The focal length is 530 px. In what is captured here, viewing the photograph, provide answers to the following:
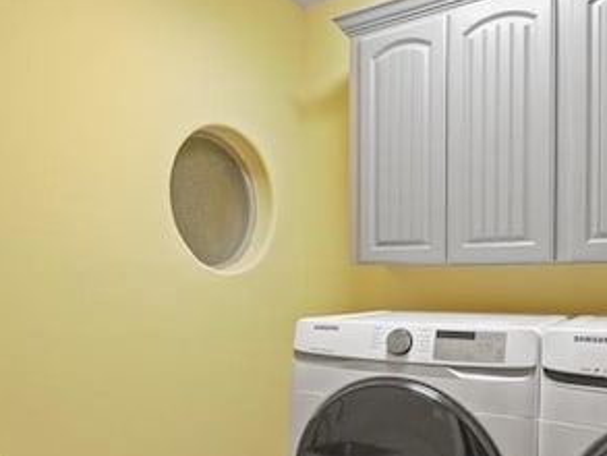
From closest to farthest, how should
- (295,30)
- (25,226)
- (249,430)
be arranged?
(25,226)
(249,430)
(295,30)

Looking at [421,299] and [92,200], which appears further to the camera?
[421,299]

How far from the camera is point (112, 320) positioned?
164cm

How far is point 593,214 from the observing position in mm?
1478

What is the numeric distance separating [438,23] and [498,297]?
96cm

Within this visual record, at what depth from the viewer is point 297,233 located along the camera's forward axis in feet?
7.91

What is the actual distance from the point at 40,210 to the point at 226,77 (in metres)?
0.90

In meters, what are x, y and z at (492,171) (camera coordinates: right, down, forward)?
(0.59, -0.17, 1.66)

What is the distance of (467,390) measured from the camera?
1.19 metres

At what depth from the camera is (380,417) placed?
1.32 meters

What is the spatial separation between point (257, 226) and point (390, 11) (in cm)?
95

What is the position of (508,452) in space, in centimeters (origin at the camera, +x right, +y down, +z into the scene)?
(47, 51, 112)

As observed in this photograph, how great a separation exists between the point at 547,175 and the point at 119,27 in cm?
136

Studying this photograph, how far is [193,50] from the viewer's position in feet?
6.57

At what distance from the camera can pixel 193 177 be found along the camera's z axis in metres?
2.09

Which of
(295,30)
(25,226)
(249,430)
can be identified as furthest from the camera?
(295,30)

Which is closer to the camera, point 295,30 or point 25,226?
point 25,226

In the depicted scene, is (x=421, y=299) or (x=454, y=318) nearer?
(x=454, y=318)

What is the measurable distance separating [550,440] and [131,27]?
1671mm

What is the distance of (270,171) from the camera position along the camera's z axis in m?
2.27

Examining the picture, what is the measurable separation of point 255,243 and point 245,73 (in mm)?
665

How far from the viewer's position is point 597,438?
1.02m

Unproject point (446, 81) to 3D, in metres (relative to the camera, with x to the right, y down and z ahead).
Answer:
(0.47, -0.46, 1.78)
